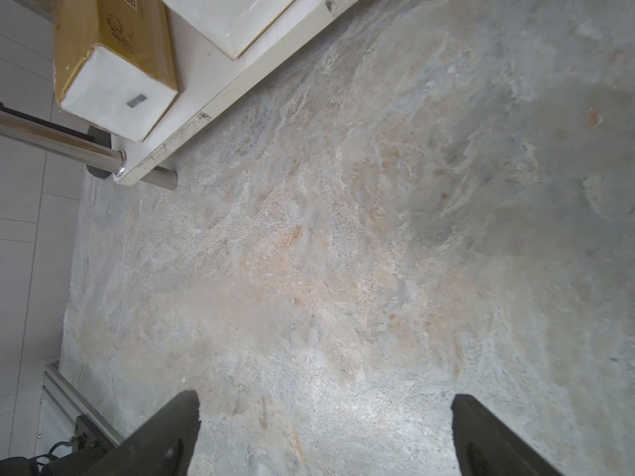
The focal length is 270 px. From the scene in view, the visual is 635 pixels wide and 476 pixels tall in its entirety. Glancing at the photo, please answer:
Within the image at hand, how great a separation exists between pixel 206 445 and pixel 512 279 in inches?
14.08

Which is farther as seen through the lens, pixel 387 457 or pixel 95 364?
pixel 95 364

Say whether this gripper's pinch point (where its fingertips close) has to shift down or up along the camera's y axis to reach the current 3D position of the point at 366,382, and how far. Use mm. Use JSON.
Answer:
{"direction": "down", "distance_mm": 57}

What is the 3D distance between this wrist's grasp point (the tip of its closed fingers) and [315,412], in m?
0.17

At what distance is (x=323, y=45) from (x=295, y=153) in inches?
3.98

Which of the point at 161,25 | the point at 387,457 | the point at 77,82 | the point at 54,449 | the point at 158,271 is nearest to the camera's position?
the point at 387,457

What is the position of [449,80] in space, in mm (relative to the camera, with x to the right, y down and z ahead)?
(100, -111, 205)

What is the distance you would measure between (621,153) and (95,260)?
711 millimetres

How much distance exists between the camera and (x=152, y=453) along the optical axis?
6.8 cm

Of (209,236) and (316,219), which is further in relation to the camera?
(209,236)

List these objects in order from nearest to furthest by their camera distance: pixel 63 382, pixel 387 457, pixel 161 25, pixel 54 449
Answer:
1. pixel 387 457
2. pixel 161 25
3. pixel 54 449
4. pixel 63 382

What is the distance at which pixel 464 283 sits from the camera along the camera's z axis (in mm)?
184

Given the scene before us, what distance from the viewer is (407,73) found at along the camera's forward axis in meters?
0.22

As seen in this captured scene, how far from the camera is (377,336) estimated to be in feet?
0.70

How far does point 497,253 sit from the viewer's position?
0.18 metres

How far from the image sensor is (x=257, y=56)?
21.6cm

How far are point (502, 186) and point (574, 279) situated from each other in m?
0.07

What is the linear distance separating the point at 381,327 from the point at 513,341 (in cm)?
8.8

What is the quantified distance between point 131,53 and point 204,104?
60 millimetres

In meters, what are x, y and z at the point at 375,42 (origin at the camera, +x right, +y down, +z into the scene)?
(0.052, -0.160, 0.241)

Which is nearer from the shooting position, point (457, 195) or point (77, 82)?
point (457, 195)

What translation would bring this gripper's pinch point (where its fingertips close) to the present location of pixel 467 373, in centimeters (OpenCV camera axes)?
(10.1, 3.2, 8.5)

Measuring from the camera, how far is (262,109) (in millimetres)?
312

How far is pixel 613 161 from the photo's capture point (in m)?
0.15

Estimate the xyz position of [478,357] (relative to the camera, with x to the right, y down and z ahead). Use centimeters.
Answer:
(10.9, 7.6, 17.5)

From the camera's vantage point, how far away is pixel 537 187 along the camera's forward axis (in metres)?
0.17

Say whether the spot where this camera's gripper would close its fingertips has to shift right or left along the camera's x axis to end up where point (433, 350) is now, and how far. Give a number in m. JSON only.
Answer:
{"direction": "right", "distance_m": 0.083}
